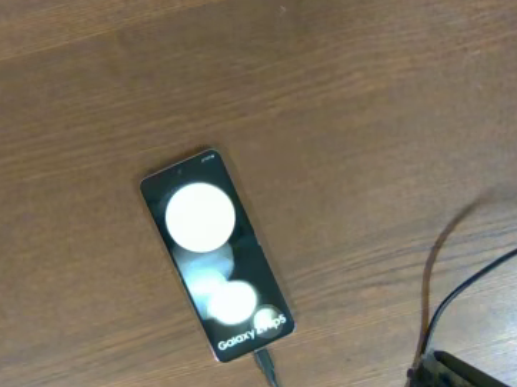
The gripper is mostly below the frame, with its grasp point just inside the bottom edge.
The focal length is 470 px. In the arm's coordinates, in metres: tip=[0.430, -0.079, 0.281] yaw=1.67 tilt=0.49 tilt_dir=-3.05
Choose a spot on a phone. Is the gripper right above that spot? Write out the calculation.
Phone: at (192, 197)
Going straight down, the gripper lands at: (203, 260)
Error right in the image ≈ -0.010 m
Error up in the image ≈ 0.050 m
Image right, in the arm's axes = (cos(yaw), sin(yaw)) = (cos(1.67), sin(1.67)) = (-0.099, 0.995)
Image up, in the arm's axes = (-sin(yaw), cos(yaw)) = (-0.995, -0.099)
Move = error right × image right + error up × image up = -0.010 × (-0.099, 0.995) + 0.050 × (-0.995, -0.099) = (-0.049, -0.015) m
Goal = tip + move = (0.430, -0.079) + (-0.049, -0.015) = (0.381, -0.094) m
Distance to move = √((-0.049)² + (-0.015)²) = 0.051 m
Lined up (within 0.02 m)? 0.051 ≥ 0.02, so no
